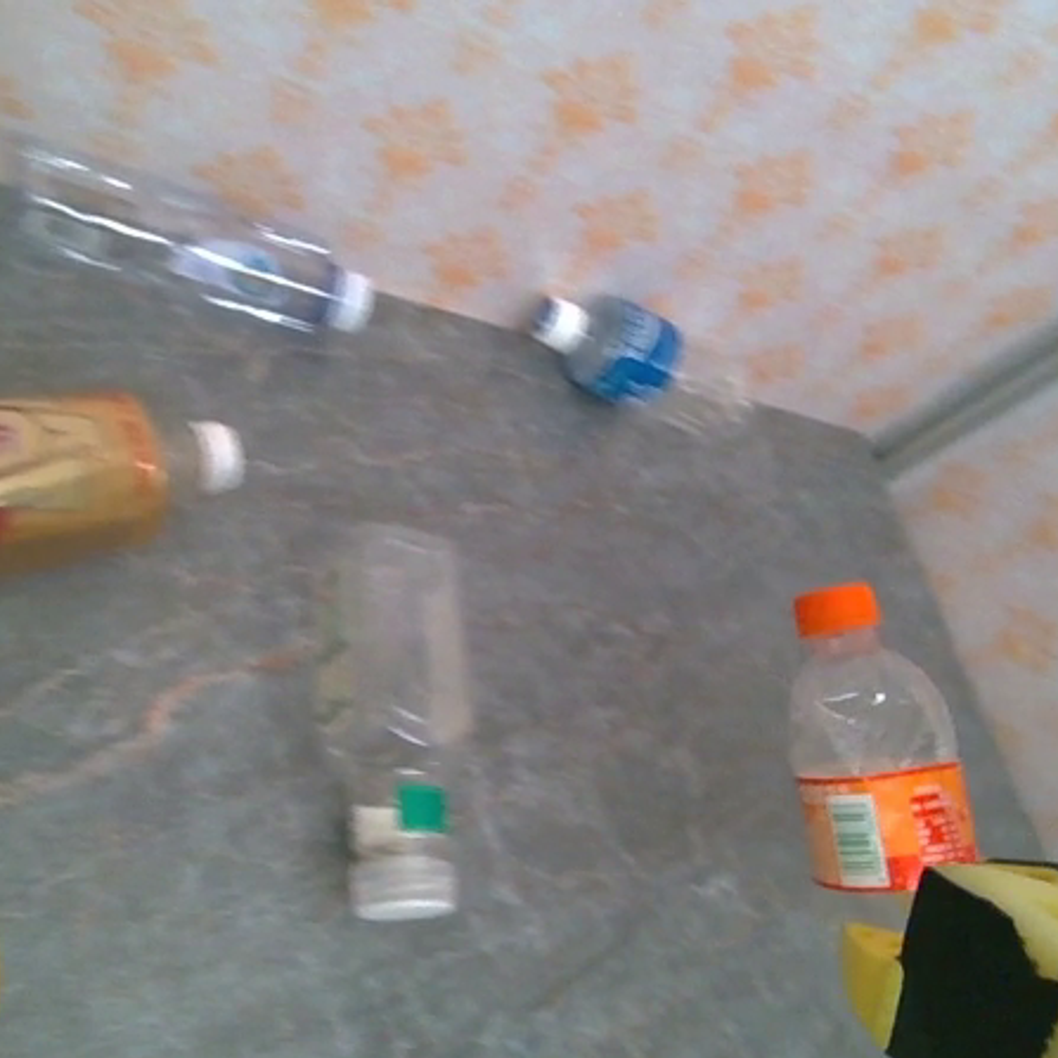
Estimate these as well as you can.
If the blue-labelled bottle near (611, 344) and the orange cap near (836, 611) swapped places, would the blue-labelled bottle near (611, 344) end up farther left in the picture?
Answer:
No
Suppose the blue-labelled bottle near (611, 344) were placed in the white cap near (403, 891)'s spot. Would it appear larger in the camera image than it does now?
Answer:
Yes
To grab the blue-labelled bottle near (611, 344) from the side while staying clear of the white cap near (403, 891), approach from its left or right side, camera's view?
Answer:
Right
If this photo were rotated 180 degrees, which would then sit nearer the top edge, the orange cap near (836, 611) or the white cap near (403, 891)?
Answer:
The white cap
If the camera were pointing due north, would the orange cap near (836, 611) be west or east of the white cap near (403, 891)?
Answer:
East
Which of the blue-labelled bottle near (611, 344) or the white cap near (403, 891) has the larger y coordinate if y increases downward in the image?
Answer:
The white cap
